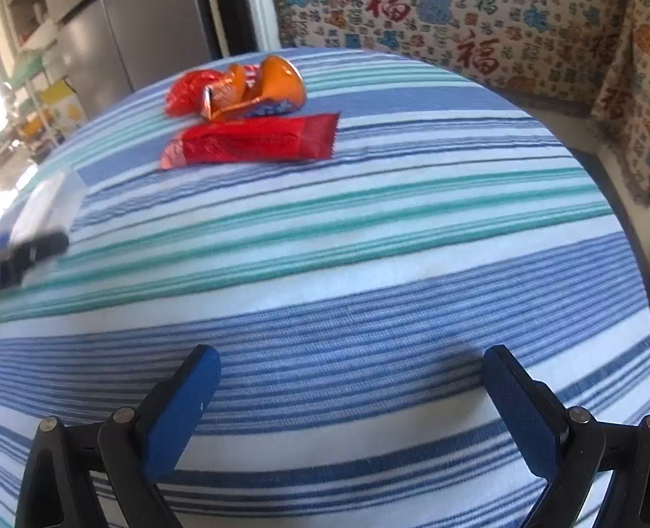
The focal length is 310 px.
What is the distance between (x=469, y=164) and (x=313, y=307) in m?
0.132

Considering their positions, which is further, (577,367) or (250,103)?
(250,103)

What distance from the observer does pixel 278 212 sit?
0.538ft

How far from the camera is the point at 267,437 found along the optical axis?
0.099 metres

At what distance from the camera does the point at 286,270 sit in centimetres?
14.1

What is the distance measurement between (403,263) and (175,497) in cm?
14.0

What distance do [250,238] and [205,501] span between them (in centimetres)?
12.3

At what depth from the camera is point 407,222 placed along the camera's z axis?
0.492ft

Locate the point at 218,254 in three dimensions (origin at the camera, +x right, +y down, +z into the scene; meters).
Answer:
(-0.054, -0.005, 0.152)

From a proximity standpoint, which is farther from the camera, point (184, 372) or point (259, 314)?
point (259, 314)

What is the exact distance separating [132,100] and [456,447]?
1.693ft

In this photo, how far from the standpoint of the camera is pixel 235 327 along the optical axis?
0.127 m

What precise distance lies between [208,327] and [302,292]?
0.045m

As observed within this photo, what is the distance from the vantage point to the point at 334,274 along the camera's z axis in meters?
0.137

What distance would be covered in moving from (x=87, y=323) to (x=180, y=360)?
0.074 metres

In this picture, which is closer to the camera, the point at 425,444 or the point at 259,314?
the point at 425,444

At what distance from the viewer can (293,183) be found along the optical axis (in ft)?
0.581

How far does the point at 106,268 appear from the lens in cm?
15.6

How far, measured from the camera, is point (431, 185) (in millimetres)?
164

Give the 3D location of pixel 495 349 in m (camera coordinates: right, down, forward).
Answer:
(0.058, 0.030, 0.093)

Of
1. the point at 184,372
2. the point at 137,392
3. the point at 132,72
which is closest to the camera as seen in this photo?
the point at 184,372

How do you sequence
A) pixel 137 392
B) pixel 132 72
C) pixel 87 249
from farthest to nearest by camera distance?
1. pixel 132 72
2. pixel 87 249
3. pixel 137 392

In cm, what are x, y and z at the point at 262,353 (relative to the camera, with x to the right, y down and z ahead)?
(-2.5, 3.5, 11.9)
